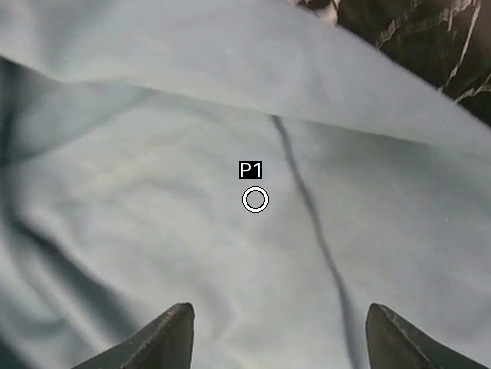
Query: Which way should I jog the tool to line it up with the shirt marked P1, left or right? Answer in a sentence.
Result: The answer is left.
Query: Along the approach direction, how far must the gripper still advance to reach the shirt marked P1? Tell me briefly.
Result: 0.069 metres along the approach axis.
